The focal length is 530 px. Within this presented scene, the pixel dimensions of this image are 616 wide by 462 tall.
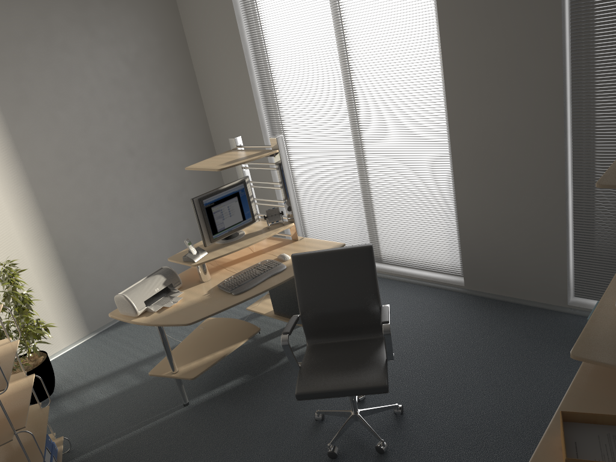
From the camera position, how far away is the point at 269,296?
4.72 meters

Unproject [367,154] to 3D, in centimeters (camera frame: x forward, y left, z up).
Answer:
(460, -52, 66)

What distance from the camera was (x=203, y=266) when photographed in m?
3.78

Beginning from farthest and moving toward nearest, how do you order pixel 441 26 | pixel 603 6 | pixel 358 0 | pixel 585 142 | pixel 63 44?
pixel 63 44 > pixel 358 0 > pixel 441 26 > pixel 585 142 > pixel 603 6

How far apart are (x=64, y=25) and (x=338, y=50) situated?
2.33 m

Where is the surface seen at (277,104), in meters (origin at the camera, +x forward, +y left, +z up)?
(5.21, 0.30, 1.24)

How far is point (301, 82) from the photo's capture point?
4910mm

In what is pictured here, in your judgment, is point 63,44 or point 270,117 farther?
point 270,117

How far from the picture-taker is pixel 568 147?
352cm

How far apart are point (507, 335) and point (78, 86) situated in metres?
4.06

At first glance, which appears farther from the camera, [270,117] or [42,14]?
[270,117]

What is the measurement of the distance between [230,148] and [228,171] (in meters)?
0.28

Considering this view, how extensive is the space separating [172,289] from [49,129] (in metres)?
1.94

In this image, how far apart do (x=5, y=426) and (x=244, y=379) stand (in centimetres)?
156

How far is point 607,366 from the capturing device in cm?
202

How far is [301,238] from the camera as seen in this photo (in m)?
4.23

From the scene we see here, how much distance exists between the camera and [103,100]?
4.84 m

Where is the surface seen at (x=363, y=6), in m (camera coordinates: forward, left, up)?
(4.06, -0.42, 1.71)

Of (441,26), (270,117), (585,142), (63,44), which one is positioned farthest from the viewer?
(270,117)

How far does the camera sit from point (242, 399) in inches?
145

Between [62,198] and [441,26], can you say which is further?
[62,198]

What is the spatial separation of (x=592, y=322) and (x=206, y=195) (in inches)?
101

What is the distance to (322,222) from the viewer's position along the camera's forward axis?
17.4ft
